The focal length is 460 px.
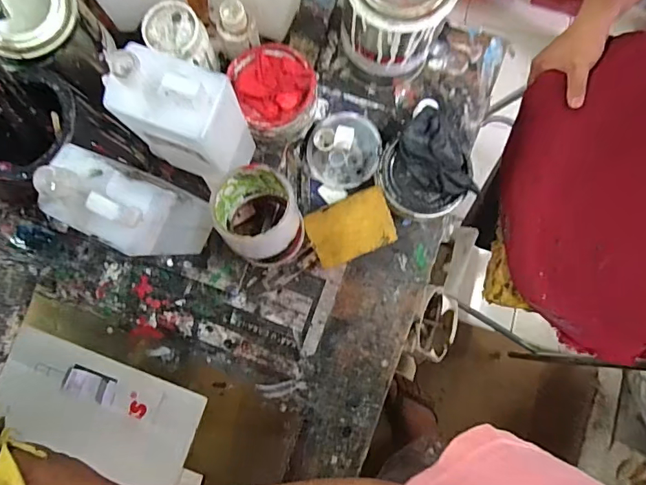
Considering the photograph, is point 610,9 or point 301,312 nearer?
point 301,312

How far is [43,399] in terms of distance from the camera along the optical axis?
20.95 inches

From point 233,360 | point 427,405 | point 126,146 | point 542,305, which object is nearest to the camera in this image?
point 126,146

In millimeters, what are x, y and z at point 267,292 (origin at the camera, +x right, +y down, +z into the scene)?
(-68, 59, 552)

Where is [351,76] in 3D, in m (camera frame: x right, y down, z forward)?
(0.035, -0.210, 0.587)

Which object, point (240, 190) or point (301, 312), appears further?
point (301, 312)

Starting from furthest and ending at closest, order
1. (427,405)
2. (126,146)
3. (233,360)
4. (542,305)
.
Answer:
(427,405) > (542,305) > (233,360) > (126,146)

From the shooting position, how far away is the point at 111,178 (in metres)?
0.357

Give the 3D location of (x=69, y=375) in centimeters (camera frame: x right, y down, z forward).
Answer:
(-30.5, 15.9, 53.5)

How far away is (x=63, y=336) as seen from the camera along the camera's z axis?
55.0 cm

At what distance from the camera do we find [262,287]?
551mm

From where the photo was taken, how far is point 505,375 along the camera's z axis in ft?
4.258

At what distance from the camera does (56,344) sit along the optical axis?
54.9cm

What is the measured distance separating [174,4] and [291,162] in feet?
0.714

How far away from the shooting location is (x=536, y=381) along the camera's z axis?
126.9 cm

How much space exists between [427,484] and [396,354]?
0.252 meters

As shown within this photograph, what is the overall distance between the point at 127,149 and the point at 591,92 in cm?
63.5

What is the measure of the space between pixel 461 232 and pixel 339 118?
0.273 meters

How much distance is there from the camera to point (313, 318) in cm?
55.6

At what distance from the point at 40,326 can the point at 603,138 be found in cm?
79.1

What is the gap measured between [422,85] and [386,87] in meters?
0.045

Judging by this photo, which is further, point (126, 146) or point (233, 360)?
point (233, 360)

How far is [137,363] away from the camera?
21.52 inches
